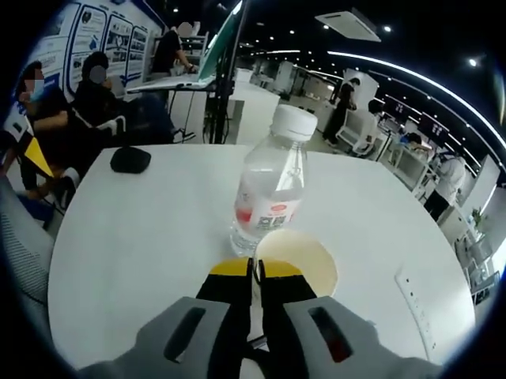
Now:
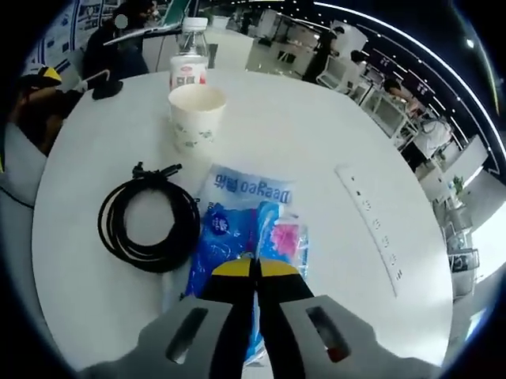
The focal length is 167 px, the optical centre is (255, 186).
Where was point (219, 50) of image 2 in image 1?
[245, 108]
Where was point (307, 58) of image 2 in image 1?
[327, 114]
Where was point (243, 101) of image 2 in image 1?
[307, 205]
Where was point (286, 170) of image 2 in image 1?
[362, 300]
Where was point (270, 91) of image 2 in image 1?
[326, 183]
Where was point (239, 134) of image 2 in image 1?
hidden
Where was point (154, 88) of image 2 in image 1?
[193, 175]
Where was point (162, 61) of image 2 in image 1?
[187, 115]
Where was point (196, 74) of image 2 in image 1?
[289, 213]
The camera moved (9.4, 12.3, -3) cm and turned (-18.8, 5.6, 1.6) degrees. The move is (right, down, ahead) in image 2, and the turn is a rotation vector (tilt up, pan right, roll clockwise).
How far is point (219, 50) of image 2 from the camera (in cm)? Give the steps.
Match in image 1: (245, 108)
Lens distortion: too large to triangulate
Estimated depth ≈ 132.3 cm
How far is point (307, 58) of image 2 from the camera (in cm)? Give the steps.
Match in image 1: (327, 114)
Lens distortion: too large to triangulate
Estimated depth ≈ 295.9 cm
